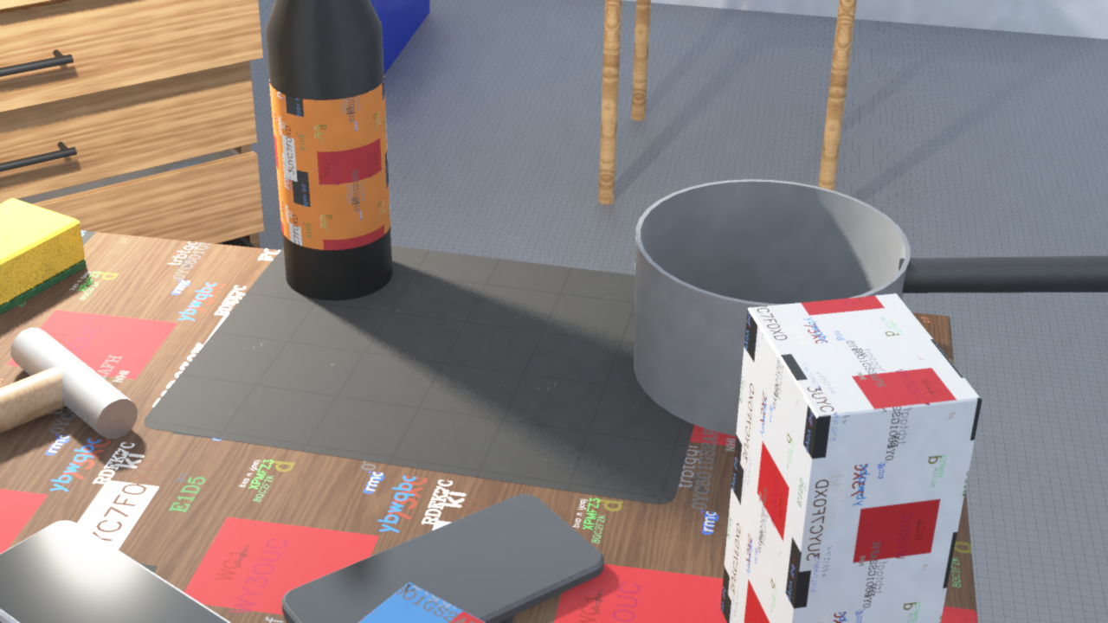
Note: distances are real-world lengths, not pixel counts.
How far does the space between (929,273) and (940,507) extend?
28.2 cm

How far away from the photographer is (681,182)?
9.227 feet

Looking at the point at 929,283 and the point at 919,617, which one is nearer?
the point at 919,617

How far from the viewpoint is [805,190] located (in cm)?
102.8

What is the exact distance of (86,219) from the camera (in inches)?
83.04

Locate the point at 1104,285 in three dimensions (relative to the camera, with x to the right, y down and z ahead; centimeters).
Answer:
(32.1, -1.5, 90.0)

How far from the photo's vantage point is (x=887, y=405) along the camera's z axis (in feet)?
2.12

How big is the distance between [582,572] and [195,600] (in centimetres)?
20.2

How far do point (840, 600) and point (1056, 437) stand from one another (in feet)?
5.07

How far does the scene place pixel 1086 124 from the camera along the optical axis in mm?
3070

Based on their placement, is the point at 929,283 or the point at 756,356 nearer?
the point at 756,356

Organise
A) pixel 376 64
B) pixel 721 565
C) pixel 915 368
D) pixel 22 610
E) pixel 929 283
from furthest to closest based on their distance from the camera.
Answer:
pixel 376 64
pixel 929 283
pixel 721 565
pixel 22 610
pixel 915 368

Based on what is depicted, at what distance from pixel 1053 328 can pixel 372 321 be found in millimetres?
1603

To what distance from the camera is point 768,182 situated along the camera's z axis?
1032 millimetres

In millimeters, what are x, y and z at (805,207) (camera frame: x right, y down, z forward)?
(168, -70, 1034)

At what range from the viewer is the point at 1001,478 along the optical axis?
6.708ft

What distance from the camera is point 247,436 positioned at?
0.93m
